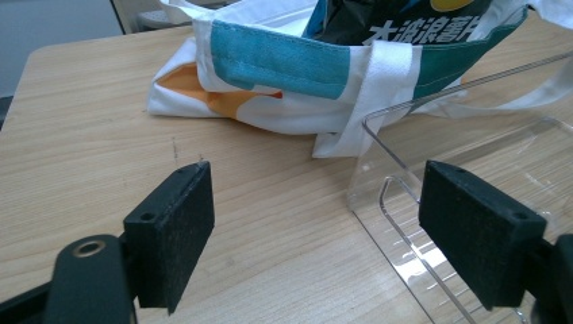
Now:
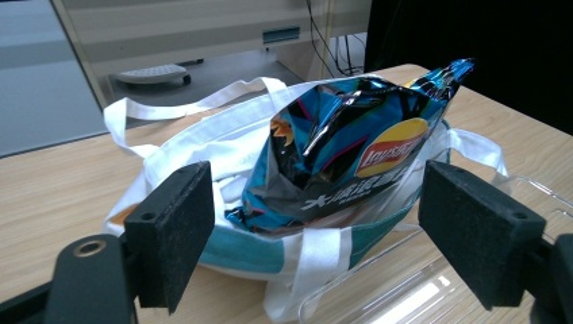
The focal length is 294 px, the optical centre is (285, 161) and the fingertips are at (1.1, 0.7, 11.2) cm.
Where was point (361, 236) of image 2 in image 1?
[431, 61]
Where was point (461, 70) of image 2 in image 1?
out of view
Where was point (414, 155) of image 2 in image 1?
[488, 1]
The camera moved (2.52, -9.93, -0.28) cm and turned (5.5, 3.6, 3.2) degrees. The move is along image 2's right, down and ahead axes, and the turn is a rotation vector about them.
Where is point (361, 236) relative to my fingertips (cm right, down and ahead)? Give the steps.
Same point in image 1: (431, 61)
Lens distortion: small
With the camera's turn undone = (431, 61) rotated by (-5.5, -3.6, -3.2) degrees = (400, 87)
Disparity in y = 87 - 236 = -149 px
Pixels from centre = 87 - 161 = -74 px
Depth = (focal length * move down - pixels from centre * move ahead) / disparity = (294 * (-9.93) - (-74) * (-0.28)) / (-149) = (-2919.42 - 20.72) / (-149) = -2940.14 / (-149) = 19.7 cm
Right of the camera = (x - centre x) * depth / focal length = (361 - 285) * 19.7 / 294 = 5.1 cm
Down from the camera = (y - centre y) * depth / focal length = (236 - 161) * 19.7 / 294 = 5.0 cm
Offset = (right, down, depth) - fingertips = (5.1, 5.0, 19.7) - (1.1, 0.7, 11.2) = (4.0, 4.3, 8.5) cm
Between the fingers? no
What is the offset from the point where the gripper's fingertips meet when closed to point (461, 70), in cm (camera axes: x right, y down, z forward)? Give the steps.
Same point in image 1: out of view, so can't triangulate
Depth ~ 20.8 cm
Right of the camera ~ 12.6 cm
Down from the camera ~ -6.5 cm
Offset = (right, down, depth) - fingertips = (12.6, -6.5, 20.8) - (1.1, 0.7, 11.2) = (11.5, -7.2, 9.6) cm
Between the fingers? no
